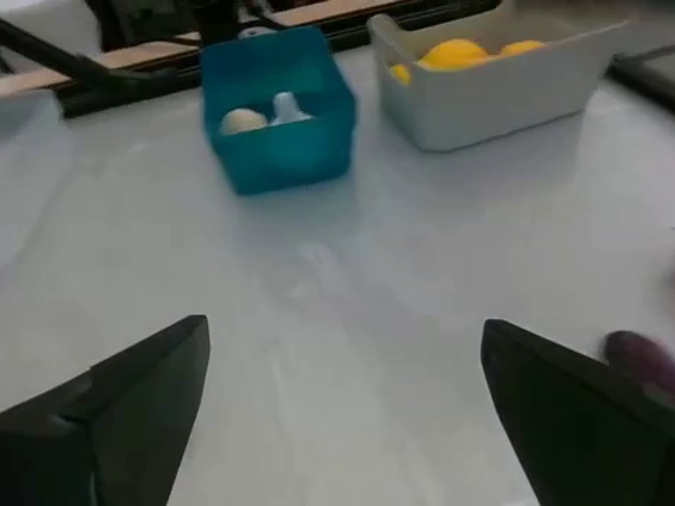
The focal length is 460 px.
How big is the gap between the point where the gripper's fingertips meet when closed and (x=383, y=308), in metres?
0.201

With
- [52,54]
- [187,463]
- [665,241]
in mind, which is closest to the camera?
[187,463]

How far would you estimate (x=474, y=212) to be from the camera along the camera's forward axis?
0.364 m

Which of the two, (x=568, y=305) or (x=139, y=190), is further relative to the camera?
(x=139, y=190)

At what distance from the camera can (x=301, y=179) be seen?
393 mm

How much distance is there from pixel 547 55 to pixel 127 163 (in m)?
0.396

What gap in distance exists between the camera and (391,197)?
1.258ft

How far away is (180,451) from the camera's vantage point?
0.283 feet

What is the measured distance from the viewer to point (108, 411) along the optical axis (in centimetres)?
6.0

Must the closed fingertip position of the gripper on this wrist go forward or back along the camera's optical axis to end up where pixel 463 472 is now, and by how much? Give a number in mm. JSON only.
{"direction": "forward", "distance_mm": 125}

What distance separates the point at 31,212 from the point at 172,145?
0.489 feet

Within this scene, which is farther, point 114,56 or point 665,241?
point 114,56

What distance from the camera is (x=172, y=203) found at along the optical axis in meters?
0.401

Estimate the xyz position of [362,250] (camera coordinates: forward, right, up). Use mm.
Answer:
(344, 18, 2)

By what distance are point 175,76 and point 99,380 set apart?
549 millimetres

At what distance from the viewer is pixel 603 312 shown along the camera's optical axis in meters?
0.295

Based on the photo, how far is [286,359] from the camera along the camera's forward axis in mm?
285

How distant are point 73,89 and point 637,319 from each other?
603 millimetres

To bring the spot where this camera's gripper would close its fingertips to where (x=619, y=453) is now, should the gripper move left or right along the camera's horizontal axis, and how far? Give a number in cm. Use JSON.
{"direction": "right", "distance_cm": 3.8}

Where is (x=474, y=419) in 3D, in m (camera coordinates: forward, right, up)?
(0.253, 0.074, -0.091)

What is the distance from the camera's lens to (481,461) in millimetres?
238

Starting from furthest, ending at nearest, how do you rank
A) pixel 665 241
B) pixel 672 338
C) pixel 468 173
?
pixel 468 173 → pixel 665 241 → pixel 672 338

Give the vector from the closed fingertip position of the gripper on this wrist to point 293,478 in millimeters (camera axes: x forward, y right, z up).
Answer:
(127, -26, -99)

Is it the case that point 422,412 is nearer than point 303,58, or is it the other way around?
point 422,412

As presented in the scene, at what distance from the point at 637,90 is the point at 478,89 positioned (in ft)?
0.638

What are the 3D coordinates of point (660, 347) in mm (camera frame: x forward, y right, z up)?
(257, 174, -51)

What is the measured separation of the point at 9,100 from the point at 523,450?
1.706ft
